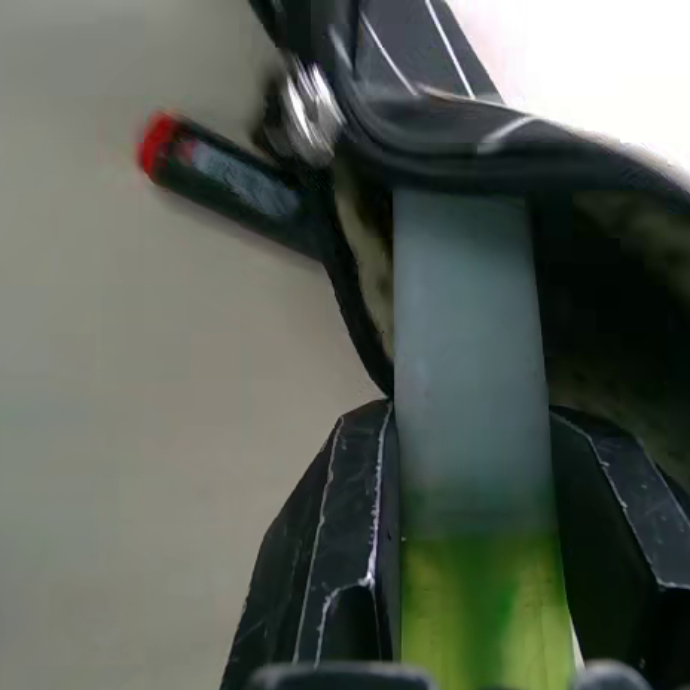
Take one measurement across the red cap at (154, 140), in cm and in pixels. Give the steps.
Actual size ≈ 1.6 cm
Edges: (142, 167), (167, 114)
Size in pixels = sqrt((167 - 142)^2 + (167 - 114)^2) = 59 px
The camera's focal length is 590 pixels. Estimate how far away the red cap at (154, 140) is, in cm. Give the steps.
Depth = focal length * actual size / size in pixels = 590 * 1.6 / 59 = 16.0 cm
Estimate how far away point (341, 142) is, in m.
0.095
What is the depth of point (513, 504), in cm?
8.2
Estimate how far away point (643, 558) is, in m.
0.060
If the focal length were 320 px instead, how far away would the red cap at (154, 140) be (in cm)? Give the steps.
Depth = focal length * actual size / size in pixels = 320 * 1.6 / 59 = 8.7 cm
